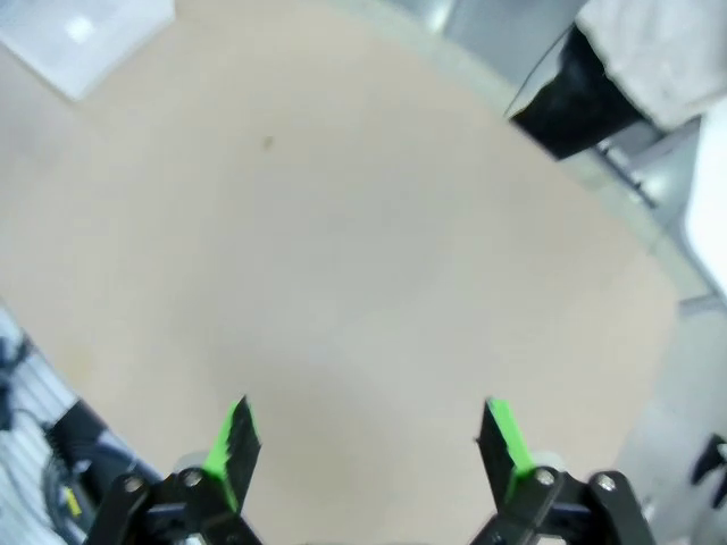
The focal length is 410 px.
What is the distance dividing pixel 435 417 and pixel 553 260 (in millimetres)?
241

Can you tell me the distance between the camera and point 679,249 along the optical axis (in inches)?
61.93

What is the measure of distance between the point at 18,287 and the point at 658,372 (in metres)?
0.842

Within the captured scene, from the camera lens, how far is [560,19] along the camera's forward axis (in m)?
1.768

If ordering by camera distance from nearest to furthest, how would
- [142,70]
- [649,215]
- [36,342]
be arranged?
[36,342]
[142,70]
[649,215]

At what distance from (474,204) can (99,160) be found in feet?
1.481

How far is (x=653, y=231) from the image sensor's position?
1584 mm

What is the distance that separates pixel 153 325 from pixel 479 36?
185.5cm

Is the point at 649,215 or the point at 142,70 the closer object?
the point at 142,70

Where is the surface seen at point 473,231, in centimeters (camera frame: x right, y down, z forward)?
(12.0, -6.2, 46.2)

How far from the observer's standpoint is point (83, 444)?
44.9 centimetres

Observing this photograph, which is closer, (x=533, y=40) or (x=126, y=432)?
(x=126, y=432)

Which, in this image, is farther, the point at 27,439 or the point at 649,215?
the point at 649,215

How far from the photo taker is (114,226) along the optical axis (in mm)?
389

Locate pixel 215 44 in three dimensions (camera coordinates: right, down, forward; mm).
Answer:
(-203, -316, 451)

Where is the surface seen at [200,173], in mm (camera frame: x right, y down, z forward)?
(-187, -124, 419)

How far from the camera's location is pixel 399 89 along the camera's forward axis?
48.1 centimetres

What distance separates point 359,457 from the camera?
0.396 m

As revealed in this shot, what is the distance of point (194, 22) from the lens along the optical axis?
0.453 metres

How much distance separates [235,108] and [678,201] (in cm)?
206.4

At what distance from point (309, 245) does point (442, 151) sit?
199 mm

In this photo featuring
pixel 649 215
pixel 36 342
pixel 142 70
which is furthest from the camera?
pixel 649 215

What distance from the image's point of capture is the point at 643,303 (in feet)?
1.623
